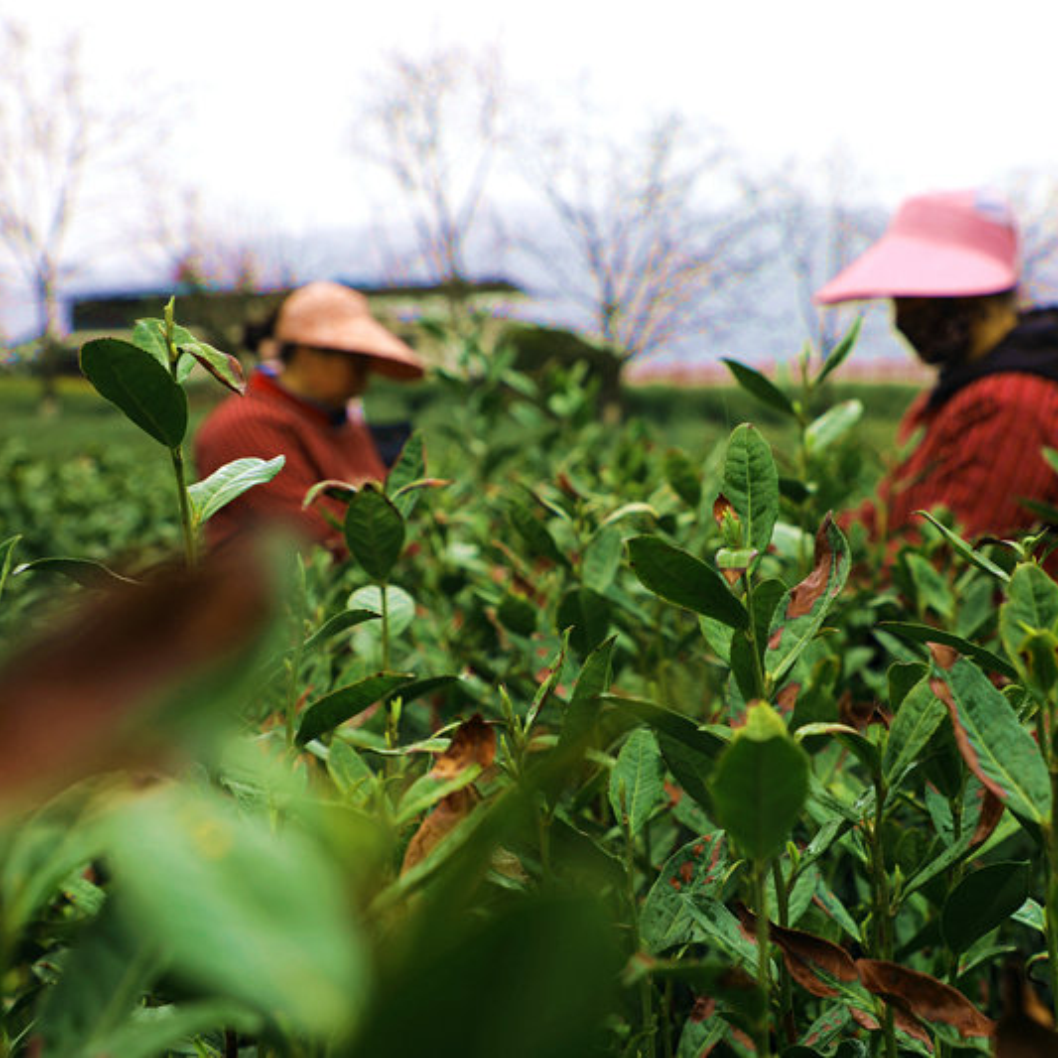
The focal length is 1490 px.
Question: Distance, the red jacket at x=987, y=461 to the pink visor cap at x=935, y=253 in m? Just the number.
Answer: 0.45

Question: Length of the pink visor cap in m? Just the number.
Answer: 0.35

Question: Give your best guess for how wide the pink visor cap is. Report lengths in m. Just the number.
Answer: 0.18

